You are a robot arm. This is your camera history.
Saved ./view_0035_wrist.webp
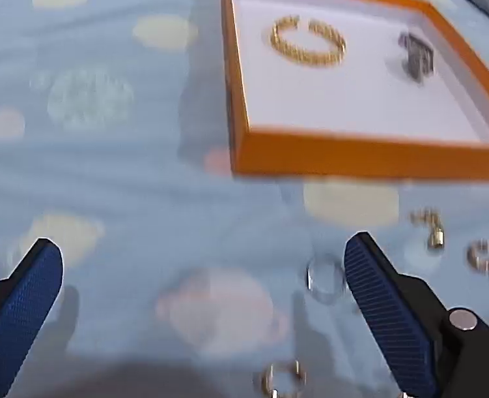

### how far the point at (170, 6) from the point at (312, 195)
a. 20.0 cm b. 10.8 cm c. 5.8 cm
a

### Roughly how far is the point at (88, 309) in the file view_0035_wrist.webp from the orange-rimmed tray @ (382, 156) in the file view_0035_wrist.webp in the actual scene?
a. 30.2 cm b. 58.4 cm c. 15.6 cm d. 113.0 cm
c

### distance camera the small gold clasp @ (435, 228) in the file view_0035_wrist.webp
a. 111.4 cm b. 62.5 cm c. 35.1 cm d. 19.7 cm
d

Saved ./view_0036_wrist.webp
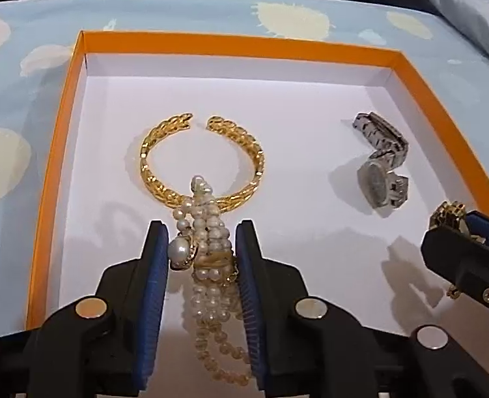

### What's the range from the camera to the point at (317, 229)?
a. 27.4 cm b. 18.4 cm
b

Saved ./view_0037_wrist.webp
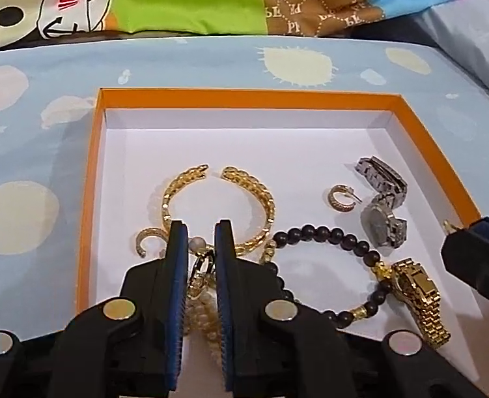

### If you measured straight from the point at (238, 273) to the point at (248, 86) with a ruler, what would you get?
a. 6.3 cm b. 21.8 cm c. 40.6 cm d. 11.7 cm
b

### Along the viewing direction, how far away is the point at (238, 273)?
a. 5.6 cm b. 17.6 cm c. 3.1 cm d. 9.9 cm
d

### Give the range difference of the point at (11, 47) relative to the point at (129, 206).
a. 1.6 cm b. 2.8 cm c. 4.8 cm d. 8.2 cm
d

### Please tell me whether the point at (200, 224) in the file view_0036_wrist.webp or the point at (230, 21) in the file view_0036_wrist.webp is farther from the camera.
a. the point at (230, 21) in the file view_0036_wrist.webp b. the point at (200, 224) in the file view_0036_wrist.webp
a

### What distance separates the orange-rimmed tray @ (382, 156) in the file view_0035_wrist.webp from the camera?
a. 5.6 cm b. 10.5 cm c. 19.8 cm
c

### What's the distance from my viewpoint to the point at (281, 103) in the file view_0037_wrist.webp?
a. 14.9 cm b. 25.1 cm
b

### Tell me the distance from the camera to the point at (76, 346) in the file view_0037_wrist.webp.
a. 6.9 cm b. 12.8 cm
a

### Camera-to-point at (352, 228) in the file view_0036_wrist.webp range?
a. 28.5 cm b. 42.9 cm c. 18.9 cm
c

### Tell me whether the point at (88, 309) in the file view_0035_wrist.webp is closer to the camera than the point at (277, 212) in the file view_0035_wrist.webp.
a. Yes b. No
a

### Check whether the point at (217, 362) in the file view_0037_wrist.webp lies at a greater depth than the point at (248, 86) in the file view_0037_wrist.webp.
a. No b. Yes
a

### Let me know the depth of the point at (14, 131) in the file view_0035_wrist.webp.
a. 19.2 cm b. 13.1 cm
a

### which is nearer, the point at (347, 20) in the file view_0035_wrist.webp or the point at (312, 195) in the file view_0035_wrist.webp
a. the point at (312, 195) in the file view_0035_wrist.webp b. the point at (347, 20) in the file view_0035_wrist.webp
a

